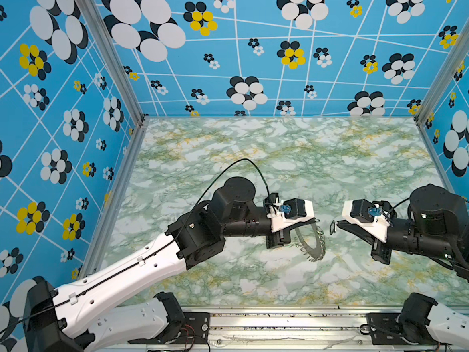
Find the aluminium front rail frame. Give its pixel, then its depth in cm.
(242, 342), 73.2 cm
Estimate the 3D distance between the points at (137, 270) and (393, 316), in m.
0.662
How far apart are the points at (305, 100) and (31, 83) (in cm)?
88.8
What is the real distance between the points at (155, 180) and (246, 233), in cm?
59.5
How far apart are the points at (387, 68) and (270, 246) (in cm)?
82.7
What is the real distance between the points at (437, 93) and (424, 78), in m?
0.080
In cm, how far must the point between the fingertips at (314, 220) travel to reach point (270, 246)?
10.9
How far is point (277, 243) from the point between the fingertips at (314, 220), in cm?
11.2
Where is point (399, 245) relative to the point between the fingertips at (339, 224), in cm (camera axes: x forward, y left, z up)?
-10.2, -7.7, -0.9
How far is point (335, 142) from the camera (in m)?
1.143
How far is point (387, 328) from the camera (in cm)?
74.2
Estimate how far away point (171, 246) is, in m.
0.483
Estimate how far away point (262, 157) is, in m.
1.102
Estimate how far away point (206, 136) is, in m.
1.166
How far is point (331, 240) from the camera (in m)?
0.898
